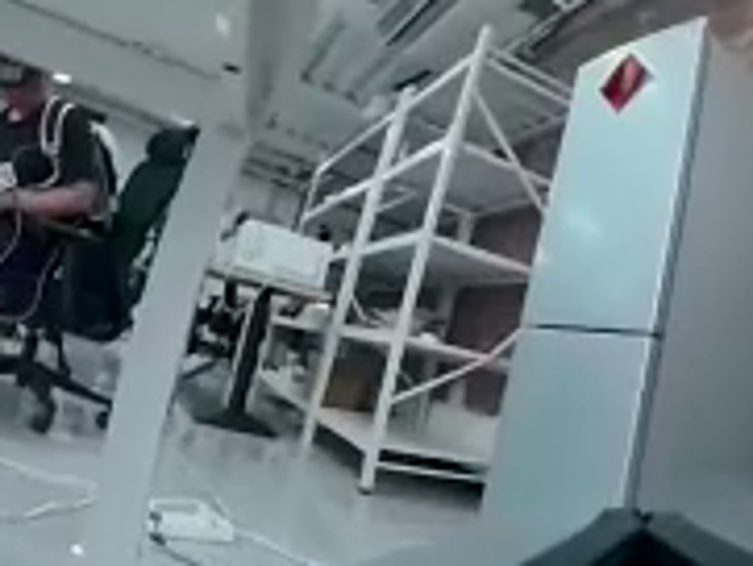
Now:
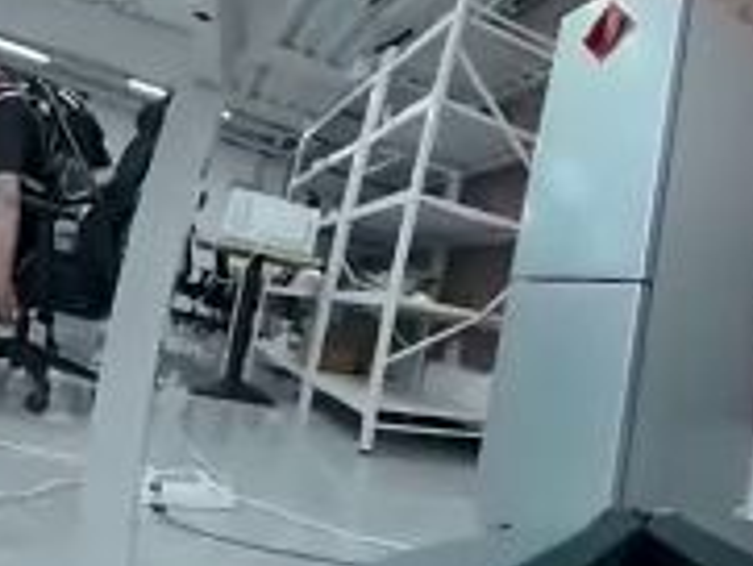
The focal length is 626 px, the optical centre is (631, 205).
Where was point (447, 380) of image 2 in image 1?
[452, 423]
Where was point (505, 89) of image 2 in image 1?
[520, 132]
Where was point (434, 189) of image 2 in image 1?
[446, 229]
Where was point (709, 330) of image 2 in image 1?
[717, 384]
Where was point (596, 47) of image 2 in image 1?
[613, 97]
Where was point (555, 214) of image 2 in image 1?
[567, 260]
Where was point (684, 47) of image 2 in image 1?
[700, 100]
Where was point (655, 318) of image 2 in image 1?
[664, 370]
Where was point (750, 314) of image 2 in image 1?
out of view
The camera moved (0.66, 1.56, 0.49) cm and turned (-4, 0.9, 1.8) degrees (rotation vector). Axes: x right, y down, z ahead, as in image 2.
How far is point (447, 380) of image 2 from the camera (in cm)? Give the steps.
Same point in image 1: (452, 423)
Lens distortion: too large to triangulate
Depth by eye ≈ 304.7 cm
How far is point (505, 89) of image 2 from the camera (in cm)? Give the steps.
Same point in image 1: (520, 132)
Lens distortion: small
Without the rotation = (520, 132) rotated by (4, -0.9, -1.8) degrees = (506, 91)
Disparity in y = 91 − 89 = 2 px, too small to triangulate
Depth by eye ≈ 334.1 cm
